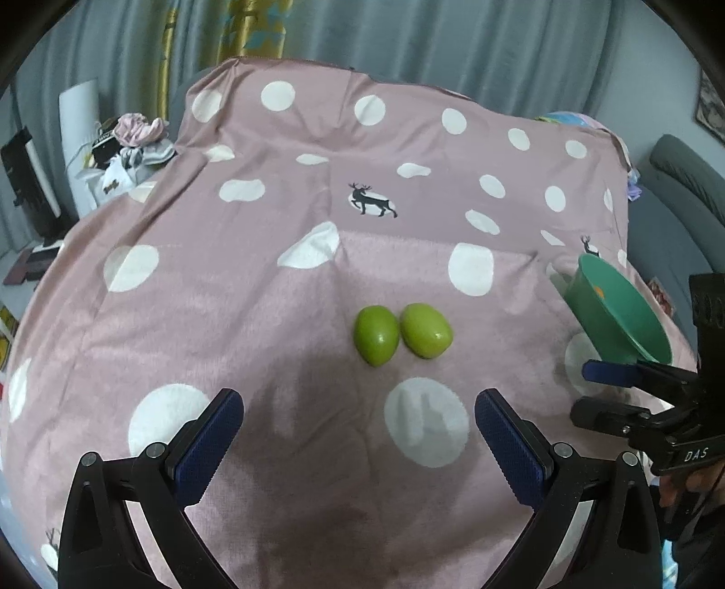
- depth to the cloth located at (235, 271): 24.3 cm
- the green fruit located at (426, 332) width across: 4.6 cm
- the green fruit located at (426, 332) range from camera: 20.6 cm
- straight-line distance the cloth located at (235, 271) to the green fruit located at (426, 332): 18.0 cm
